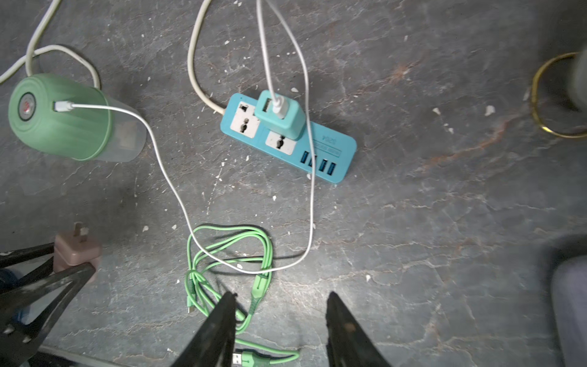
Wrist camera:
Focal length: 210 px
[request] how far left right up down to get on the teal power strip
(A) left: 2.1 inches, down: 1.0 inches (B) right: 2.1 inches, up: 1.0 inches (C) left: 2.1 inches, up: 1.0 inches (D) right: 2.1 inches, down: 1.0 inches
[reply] B
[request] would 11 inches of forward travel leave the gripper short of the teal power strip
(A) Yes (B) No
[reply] B
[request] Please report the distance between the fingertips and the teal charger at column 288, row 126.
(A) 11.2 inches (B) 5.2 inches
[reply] B
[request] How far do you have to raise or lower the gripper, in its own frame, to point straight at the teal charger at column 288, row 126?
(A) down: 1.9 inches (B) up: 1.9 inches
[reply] B
